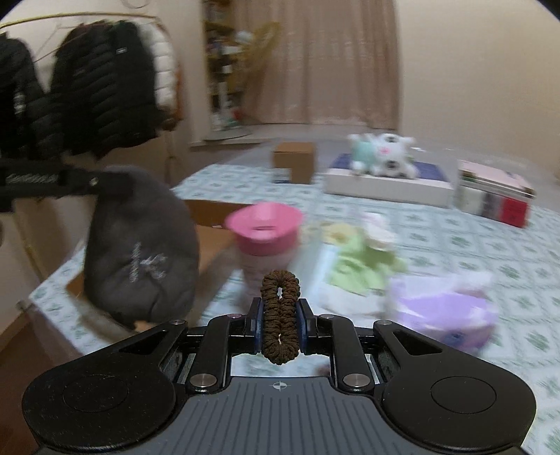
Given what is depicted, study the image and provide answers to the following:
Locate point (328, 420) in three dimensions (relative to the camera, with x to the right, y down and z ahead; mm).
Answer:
(10, 37, 44)

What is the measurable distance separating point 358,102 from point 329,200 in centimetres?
176.7

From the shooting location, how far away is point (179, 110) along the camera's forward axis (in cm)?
128.2

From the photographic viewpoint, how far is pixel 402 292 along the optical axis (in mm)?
275

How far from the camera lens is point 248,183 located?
32.43 inches

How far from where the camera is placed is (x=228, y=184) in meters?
0.829

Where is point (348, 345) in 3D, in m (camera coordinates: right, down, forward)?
(0.021, 0.031, 0.073)

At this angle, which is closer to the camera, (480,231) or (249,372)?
(249,372)

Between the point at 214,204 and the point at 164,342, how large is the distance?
0.498 metres

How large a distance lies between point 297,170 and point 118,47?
1024 millimetres

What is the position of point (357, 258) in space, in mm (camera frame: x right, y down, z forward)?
(122, 25, 396)

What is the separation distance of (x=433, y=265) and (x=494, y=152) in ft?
4.460

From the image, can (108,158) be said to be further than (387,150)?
Yes

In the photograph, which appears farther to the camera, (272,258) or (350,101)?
(350,101)

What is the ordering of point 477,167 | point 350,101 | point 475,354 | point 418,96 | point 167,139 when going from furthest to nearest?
point 350,101 > point 167,139 > point 418,96 > point 477,167 > point 475,354

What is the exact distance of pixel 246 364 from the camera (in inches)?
11.42

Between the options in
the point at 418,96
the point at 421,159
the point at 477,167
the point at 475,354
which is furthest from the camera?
the point at 418,96

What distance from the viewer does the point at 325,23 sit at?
64.74 inches

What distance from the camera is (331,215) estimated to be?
606 mm

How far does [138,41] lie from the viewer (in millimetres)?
846

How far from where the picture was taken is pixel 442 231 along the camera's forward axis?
0.508 meters

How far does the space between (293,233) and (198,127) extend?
1913mm

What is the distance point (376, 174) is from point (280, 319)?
25.12 inches
